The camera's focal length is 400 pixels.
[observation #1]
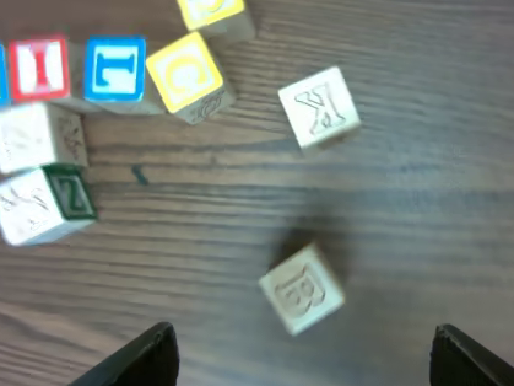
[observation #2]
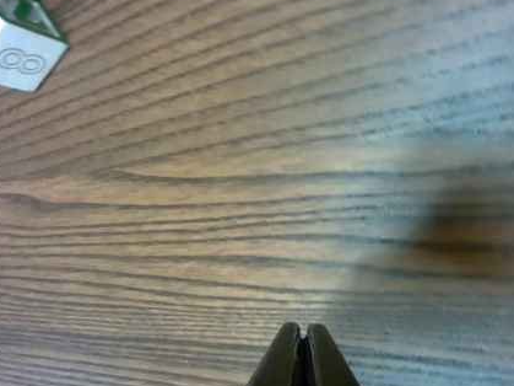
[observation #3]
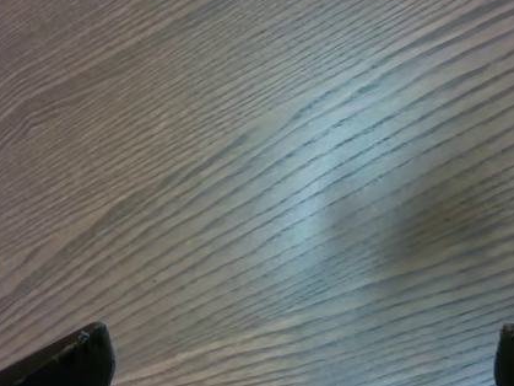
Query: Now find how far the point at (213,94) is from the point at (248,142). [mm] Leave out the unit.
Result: 40
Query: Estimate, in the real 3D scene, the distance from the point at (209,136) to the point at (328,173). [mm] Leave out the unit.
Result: 85
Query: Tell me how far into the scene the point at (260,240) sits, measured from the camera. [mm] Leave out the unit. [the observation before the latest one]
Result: 150
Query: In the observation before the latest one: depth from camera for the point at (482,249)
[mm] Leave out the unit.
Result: 116
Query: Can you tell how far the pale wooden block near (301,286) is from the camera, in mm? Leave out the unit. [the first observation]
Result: 179
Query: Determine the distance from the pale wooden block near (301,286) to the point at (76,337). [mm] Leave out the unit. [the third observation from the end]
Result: 137
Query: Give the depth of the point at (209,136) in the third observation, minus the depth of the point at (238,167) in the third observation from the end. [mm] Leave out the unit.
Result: 58
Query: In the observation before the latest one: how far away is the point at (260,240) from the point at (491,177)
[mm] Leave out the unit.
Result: 82
